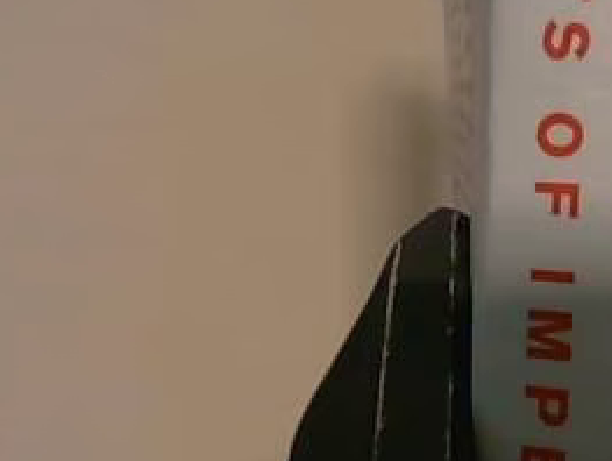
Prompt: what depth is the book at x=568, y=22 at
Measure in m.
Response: Approximately 0.068 metres

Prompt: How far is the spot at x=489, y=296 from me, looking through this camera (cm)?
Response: Approximately 7.0 centimetres

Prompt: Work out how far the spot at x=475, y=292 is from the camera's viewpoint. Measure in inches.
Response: Approximately 2.8 inches

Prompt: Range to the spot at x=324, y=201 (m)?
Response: Approximately 0.458 metres

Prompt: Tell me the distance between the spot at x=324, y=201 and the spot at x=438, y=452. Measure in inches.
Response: Approximately 15.5 inches

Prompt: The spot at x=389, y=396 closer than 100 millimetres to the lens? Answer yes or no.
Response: Yes

